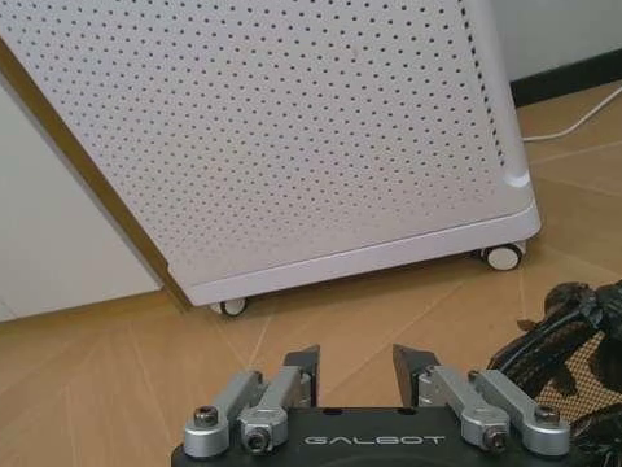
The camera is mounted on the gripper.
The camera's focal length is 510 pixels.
Question: Is distance camera to the white perforated appliance at (264,95) smaller than 250 mm?
Options: Yes | No
Answer: No

Question: Give the depth of point (207,108) relative to the camera.
Options: 638 mm | 340 mm | 1197 mm
Answer: 638 mm

Question: which is deeper point (153,219) or point (372,195)
Options: point (372,195) | point (153,219)
Answer: point (153,219)

Question: Could you figure out which of point (581,203) and point (537,293) is farther away?
Options: point (581,203) | point (537,293)
Answer: point (581,203)

Question: What depth would a depth sensor at the camera report for point (460,341)?
Options: 640 mm | 341 mm
Answer: 640 mm

Question: Distance from point (153,219) to point (465,196)?
Options: 159 mm | 455 mm | 321 mm | 226 mm
Answer: 455 mm

Question: Please verify whether the lens is less than 440 mm from point (465,196).
Options: No | Yes
Answer: No

